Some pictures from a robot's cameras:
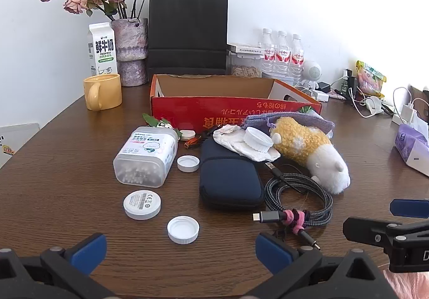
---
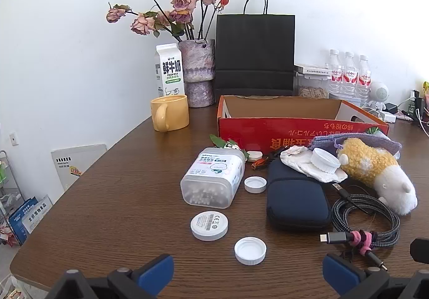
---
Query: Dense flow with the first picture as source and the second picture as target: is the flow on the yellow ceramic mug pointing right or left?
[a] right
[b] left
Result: a
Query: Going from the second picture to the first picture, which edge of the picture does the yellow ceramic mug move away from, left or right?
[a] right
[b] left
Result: a
